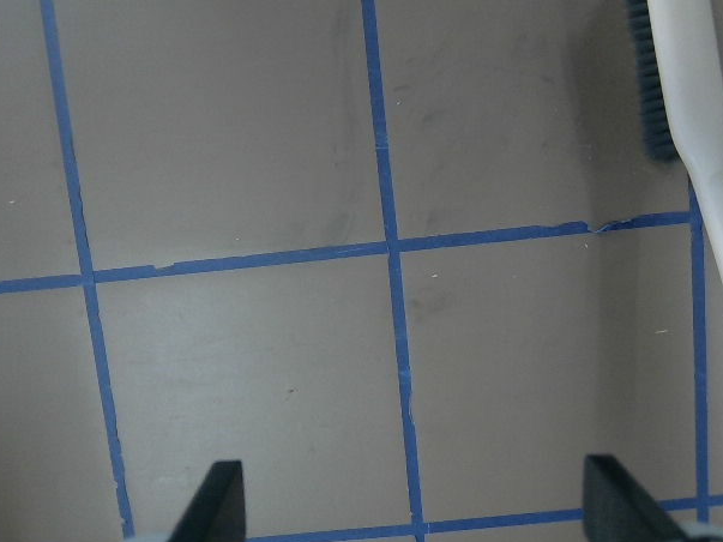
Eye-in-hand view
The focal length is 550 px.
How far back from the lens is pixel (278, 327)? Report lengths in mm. 448mm
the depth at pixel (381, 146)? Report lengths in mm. 425mm
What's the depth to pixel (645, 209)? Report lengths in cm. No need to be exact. 42cm
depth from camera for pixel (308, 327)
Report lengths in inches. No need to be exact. 18in
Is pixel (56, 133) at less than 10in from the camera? no
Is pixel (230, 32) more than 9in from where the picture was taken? yes
